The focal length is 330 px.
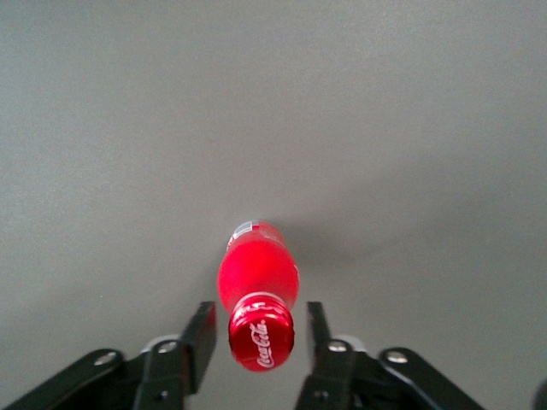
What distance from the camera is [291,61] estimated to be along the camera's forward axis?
0.294 m

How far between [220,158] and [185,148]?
0.102 feet

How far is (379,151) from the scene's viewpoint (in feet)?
1.012

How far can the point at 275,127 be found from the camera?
0.976 feet

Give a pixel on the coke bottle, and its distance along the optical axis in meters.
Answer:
(259, 278), 0.161 meters

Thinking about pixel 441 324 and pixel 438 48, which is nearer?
pixel 438 48

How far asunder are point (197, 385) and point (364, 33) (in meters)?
0.305

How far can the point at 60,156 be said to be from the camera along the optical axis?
0.282 m

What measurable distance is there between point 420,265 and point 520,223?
11.3 centimetres

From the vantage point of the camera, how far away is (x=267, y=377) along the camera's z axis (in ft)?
1.027

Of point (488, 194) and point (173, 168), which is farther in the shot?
point (488, 194)

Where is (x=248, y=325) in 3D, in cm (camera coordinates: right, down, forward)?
(-1.1, 4.7, 12.7)

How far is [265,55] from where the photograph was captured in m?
0.292

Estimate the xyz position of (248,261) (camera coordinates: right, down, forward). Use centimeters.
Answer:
(-1.5, 3.0, 17.5)

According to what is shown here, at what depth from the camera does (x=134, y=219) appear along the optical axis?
29.2 cm

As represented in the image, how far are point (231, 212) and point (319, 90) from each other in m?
0.137

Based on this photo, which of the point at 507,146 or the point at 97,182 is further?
the point at 507,146

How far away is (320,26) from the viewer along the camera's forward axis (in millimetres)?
294
